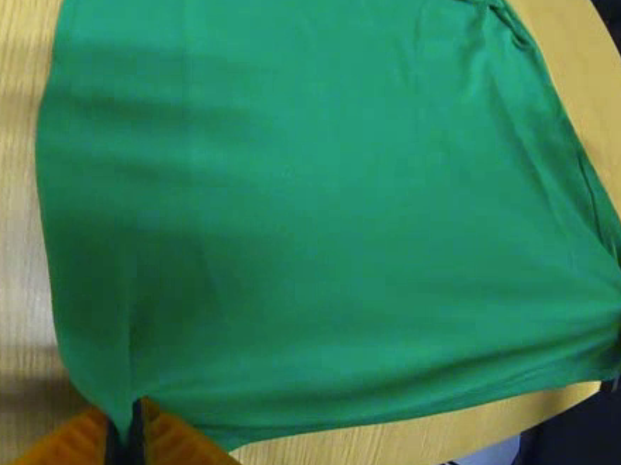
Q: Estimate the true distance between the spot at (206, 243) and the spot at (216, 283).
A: 2.1 cm
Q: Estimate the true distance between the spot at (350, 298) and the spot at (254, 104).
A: 11.7 cm
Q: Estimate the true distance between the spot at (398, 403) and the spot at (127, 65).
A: 23.9 cm
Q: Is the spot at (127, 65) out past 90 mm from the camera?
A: yes
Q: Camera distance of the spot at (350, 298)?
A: 22.0 cm
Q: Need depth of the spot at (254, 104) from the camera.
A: 21.7 cm
